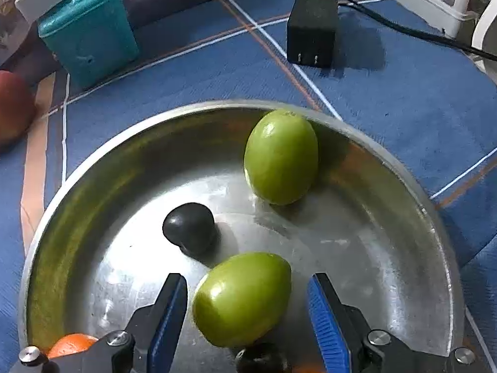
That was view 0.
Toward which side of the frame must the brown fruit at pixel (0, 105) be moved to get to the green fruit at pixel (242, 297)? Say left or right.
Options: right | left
right
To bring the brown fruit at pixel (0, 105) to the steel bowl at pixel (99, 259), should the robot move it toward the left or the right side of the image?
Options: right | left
right
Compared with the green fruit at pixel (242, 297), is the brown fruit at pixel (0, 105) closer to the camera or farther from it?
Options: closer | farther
farther
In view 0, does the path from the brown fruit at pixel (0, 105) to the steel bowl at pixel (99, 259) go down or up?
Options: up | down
down
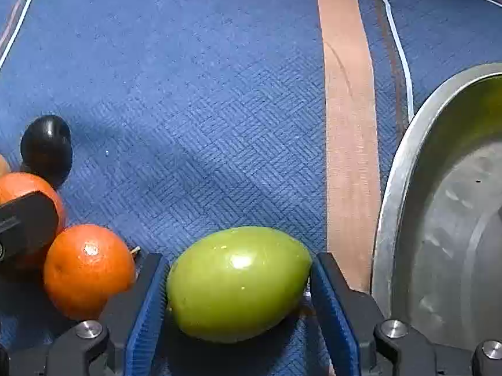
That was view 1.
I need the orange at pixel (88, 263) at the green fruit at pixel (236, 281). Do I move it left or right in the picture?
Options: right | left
right
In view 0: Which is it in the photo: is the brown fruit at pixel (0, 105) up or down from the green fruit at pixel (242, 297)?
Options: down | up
up
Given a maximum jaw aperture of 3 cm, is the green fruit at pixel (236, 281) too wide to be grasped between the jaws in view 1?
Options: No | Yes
Yes
